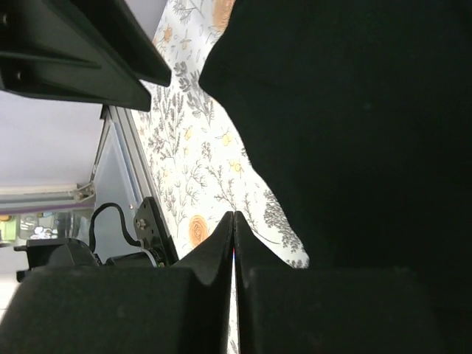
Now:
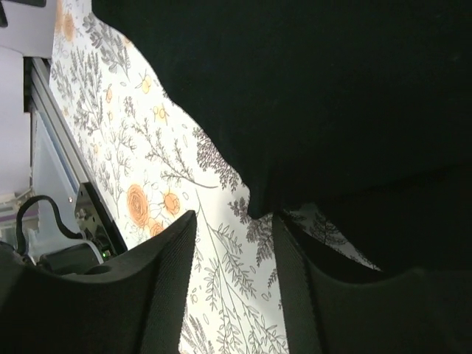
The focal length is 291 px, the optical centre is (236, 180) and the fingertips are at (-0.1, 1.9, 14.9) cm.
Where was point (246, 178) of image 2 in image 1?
[309, 249]
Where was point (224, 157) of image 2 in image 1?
[291, 225]
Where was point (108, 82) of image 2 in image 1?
[189, 123]
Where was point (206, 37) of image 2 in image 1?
[297, 132]
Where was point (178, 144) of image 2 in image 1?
[248, 197]
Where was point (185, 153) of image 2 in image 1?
[253, 207]
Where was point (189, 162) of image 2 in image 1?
[256, 215]
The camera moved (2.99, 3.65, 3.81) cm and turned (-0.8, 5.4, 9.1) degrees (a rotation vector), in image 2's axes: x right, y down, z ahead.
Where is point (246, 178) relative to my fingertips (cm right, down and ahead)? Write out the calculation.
Same point in image 1: (309, 249)
Lens distortion: small
With the camera's turn undone = (309, 249) rotated by (0.8, -5.4, -9.1) degrees = (290, 233)
Parallax in y = 233 - 178 = 55 px
Pixels from centre = 233 - 180 = 53 px
Depth = (focal length × move down - pixels from centre × move ahead) / parallax = (291 × 3.65 - 53 × 3.81) / 55 = (1062.15 - 201.93) / 55 = 860.22 / 55 = 15.6 cm
Right of the camera = (x - centre x) × depth / focal length = (246 - 236) × 15.6 / 291 = 0.5 cm
Down from the camera = (y - centre y) × depth / focal length = (178 - 180) × 15.6 / 291 = -0.1 cm
From the fingertips = (right, down, depth) - fingertips = (0.5, -0.1, 15.6) - (-0.1, 1.9, 14.9) = (0.6, -2.0, 0.7) cm
Between the fingers? no
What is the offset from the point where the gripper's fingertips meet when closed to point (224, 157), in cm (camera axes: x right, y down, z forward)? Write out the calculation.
Same point in image 1: (291, 225)
Lens distortion: small
With the camera's turn undone = (291, 225) rotated by (0.8, -5.4, -9.1) degrees = (269, 213)
Parallax in y = 213 - 157 = 56 px
Pixels from centre = 213 - 180 = 33 px
Depth = (focal length × move down - pixels from centre × move ahead) / parallax = (291 × 3.65 - 33 × 3.81) / 56 = (1062.15 - 125.73) / 56 = 936.42 / 56 = 16.7 cm
Right of the camera = (x - centre x) × depth / focal length = (224 - 236) × 16.7 / 291 = -0.7 cm
Down from the camera = (y - centre y) × depth / focal length = (157 - 180) × 16.7 / 291 = -1.3 cm
From the fingertips = (right, down, depth) - fingertips = (-0.7, -1.3, 16.7) - (-0.1, 1.9, 14.9) = (-0.6, -3.2, 1.8) cm
Between the fingers? no
